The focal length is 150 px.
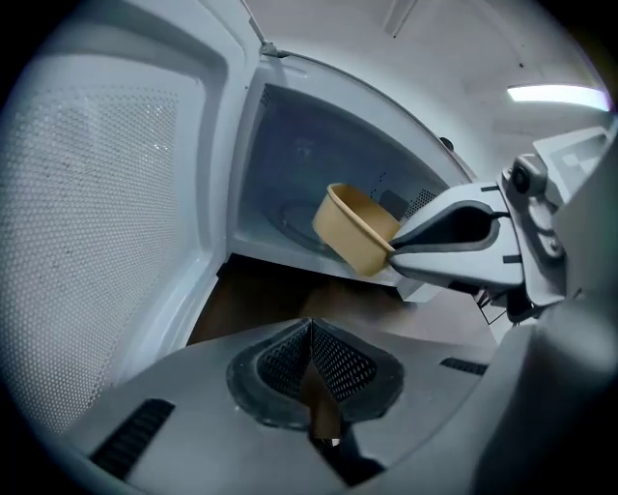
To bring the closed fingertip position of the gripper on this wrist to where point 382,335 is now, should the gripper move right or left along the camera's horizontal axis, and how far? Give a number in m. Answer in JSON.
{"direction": "right", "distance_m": 0.032}

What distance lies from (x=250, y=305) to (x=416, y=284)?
0.944 feet

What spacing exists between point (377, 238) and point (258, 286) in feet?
0.525

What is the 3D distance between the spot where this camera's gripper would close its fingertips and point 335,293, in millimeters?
131

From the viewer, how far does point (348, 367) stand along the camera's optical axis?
6.3 cm

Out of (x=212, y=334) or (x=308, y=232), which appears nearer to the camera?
(x=212, y=334)

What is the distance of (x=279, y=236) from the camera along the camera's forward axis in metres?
0.213

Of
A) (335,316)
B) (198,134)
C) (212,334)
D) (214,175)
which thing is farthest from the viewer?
(335,316)

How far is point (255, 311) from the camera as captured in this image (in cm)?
16.3

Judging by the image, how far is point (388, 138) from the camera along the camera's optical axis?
12.1 cm

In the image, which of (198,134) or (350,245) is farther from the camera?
(350,245)

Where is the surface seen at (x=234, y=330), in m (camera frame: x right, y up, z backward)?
(-0.083, -0.092, -0.138)

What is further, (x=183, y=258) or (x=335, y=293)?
(x=335, y=293)

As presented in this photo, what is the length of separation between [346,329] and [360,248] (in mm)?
73

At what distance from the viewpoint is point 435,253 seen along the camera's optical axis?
87mm

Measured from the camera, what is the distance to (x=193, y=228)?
102mm

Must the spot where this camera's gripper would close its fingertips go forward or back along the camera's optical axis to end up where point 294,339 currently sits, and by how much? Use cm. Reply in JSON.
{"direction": "back", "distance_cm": 2.7}

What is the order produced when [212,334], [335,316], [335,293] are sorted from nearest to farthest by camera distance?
[212,334] → [335,316] → [335,293]

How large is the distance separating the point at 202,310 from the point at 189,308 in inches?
1.43

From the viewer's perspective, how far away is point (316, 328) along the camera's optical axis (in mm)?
97

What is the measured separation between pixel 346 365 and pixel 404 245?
0.102 meters

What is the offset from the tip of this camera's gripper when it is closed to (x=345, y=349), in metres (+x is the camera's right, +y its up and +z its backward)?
(0.011, -0.001, 0.043)

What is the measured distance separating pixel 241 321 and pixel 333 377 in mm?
119

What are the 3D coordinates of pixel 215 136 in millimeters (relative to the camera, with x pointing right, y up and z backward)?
(-64, 75, -75)

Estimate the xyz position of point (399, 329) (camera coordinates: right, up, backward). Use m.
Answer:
(0.160, -0.146, -0.216)

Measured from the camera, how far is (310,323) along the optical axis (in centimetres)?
10.1

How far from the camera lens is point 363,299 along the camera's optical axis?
0.245m
